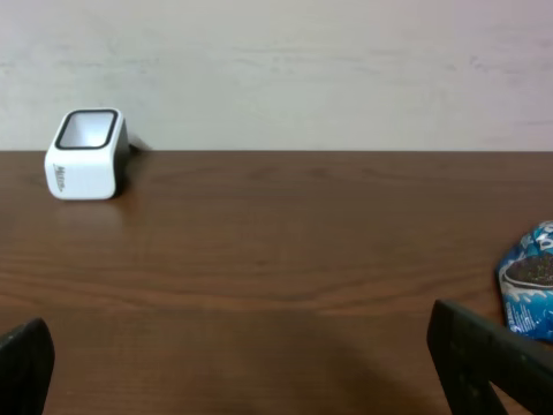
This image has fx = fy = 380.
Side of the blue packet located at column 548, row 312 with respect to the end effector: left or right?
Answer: right
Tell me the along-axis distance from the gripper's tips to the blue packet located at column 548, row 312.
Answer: about 150 mm
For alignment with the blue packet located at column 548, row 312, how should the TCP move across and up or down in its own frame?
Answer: right 239 mm; down 117 mm
